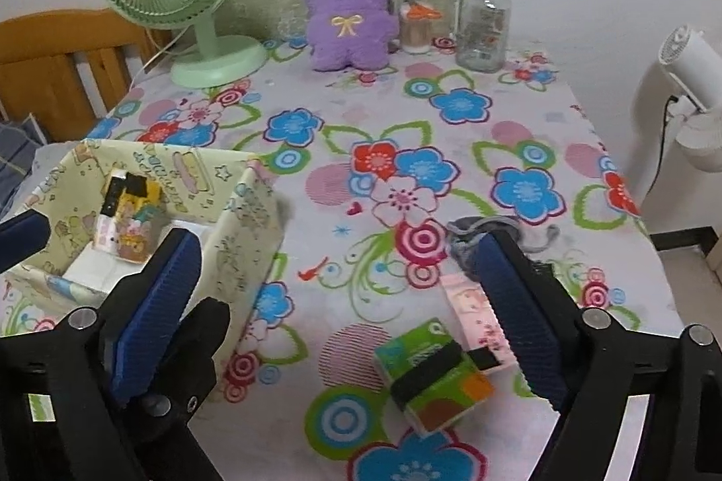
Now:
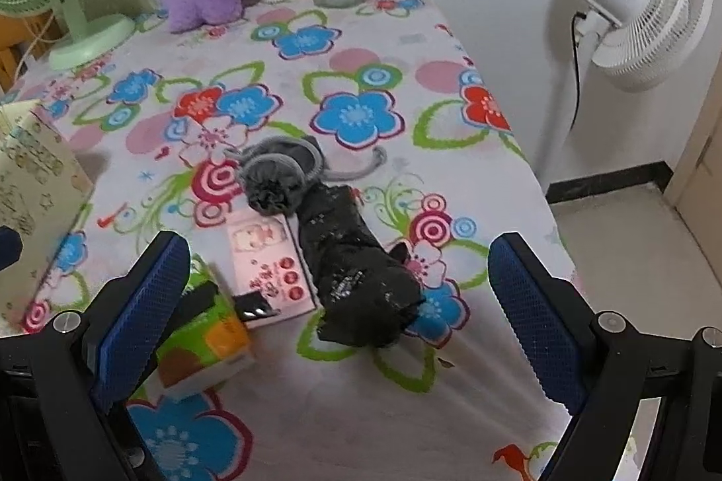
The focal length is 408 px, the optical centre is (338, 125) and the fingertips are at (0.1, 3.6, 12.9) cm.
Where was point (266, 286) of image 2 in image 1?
[491, 342]
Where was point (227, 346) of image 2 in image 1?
[482, 394]
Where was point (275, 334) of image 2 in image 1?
[498, 379]
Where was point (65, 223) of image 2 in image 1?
[263, 274]
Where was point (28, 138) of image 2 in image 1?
[250, 196]
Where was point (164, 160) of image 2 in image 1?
[358, 217]
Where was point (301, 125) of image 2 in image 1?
[483, 197]
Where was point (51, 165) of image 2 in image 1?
[263, 220]
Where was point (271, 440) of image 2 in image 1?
[501, 460]
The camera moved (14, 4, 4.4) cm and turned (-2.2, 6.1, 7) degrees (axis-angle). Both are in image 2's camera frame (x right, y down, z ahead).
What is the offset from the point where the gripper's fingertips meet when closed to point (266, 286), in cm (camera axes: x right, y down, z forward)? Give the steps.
Same point in image 1: (491, 342)
Lens distortion: too large to triangulate
Estimated depth ≈ 21.7 cm
Right of the camera ≈ -4.1 cm
Down from the camera ≈ 9.1 cm
From the fingertips = (right, down, depth) − fingertips = (-4.1, 9.1, 21.7) − (0.1, 3.6, 12.9) = (-4.2, 5.5, 8.8) cm
Between the fingers? no
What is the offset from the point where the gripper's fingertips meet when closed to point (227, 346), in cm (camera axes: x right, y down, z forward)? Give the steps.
Same point in image 1: (482, 394)
Lens distortion: too large to triangulate
Estimated depth ≈ 17.4 cm
Right of the camera ≈ -5.5 cm
Down from the camera ≈ 10.8 cm
From the fingertips = (right, down, depth) − fingertips = (-5.5, 10.8, 17.4) − (0.1, 3.6, 12.9) = (-5.6, 7.2, 4.5) cm
Between the fingers? no
